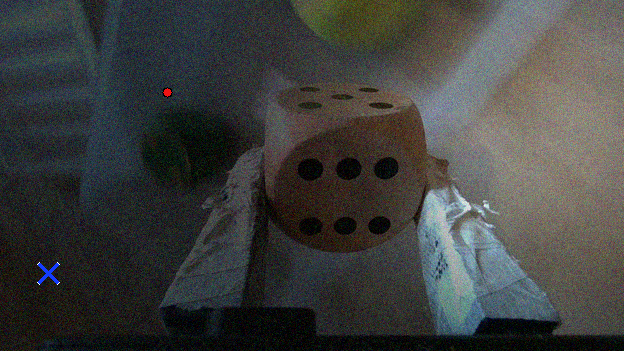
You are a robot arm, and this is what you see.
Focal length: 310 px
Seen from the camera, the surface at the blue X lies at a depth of 0.44 m.
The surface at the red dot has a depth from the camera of 0.27 m.
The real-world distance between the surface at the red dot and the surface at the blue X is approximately 0.37 m.
